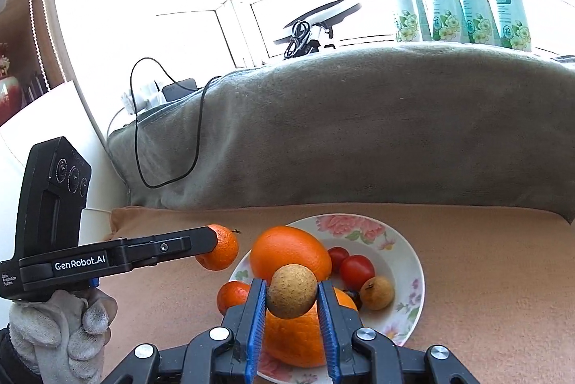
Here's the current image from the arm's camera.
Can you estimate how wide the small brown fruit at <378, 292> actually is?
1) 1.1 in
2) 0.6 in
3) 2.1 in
1)
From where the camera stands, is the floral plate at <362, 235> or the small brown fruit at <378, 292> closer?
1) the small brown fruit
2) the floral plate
1)
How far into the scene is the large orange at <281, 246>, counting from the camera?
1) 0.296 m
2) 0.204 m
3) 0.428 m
2)
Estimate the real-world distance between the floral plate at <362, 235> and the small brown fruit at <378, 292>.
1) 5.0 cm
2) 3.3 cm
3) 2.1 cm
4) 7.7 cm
4)
